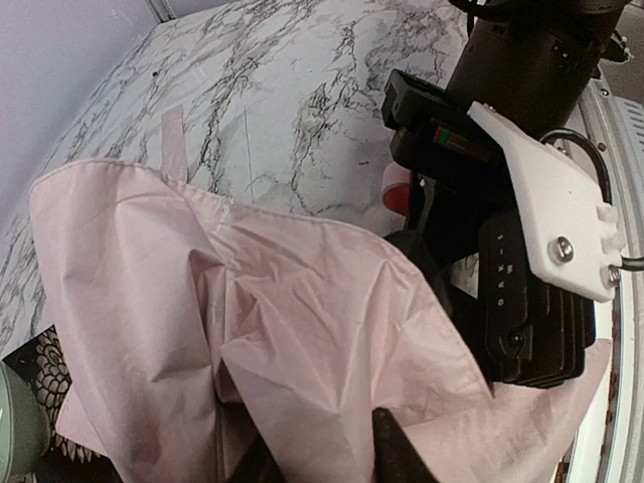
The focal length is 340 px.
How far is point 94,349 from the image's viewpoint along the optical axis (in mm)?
75

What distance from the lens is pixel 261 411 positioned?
0.07 meters

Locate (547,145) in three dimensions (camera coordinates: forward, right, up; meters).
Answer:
(0.098, 0.077, 0.036)

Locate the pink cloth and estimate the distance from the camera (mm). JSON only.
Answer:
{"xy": [201, 302], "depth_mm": 93}

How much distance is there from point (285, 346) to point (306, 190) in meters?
0.20

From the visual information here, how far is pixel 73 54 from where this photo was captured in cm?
45.1

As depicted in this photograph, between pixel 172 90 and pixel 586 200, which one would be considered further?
pixel 172 90

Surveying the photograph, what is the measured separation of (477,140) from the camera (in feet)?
0.37

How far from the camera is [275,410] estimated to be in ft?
0.22

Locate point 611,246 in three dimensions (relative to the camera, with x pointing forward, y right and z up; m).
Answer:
(0.076, 0.083, 0.001)

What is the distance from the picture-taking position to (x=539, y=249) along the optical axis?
0.07 m

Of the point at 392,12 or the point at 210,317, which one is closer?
the point at 210,317

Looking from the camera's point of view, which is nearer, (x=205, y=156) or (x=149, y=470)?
(x=149, y=470)

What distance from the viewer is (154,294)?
8.5 cm

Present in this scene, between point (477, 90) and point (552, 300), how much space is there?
8.6cm

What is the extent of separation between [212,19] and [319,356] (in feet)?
2.10

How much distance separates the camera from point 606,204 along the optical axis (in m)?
0.08

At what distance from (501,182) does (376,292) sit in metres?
0.08
